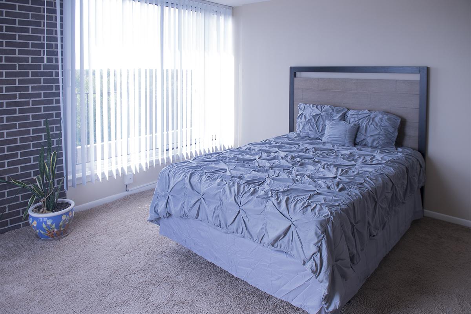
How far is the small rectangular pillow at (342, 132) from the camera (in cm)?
390.8
